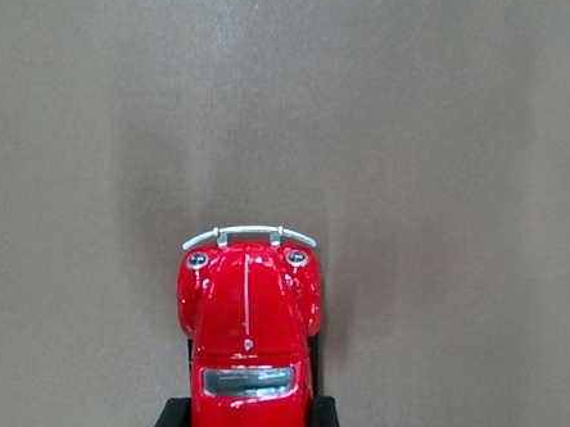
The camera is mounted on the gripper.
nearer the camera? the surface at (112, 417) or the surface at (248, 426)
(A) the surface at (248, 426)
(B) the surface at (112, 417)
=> A
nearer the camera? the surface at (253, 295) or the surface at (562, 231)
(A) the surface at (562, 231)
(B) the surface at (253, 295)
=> B
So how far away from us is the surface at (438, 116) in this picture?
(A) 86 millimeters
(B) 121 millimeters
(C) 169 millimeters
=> C
